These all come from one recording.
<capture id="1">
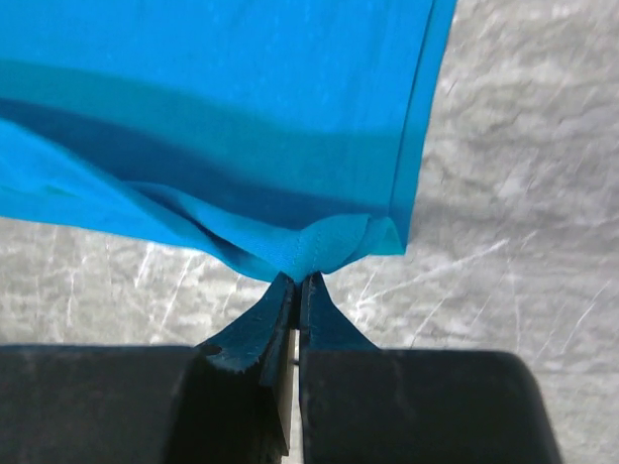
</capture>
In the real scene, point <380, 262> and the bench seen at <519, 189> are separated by 3.3 in, point to point.
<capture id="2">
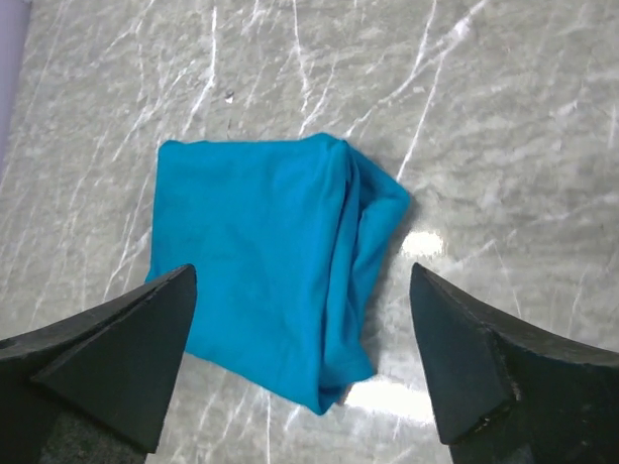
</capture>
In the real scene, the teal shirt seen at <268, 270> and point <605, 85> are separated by 10.7 in, point to point.
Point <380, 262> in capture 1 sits 9.2 in from the camera.
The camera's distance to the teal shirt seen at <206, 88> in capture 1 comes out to 8.8 in.
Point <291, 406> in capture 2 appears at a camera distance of 13.0 in.
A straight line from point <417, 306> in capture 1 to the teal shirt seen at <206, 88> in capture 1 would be 6.9 in long.
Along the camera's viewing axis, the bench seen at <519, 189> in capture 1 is 8.0 in out.
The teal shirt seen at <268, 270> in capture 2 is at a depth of 13.0 in.
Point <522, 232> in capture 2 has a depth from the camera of 10.4 in.
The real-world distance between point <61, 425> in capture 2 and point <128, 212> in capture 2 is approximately 17.5 in.
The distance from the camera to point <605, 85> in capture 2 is 9.9 in.
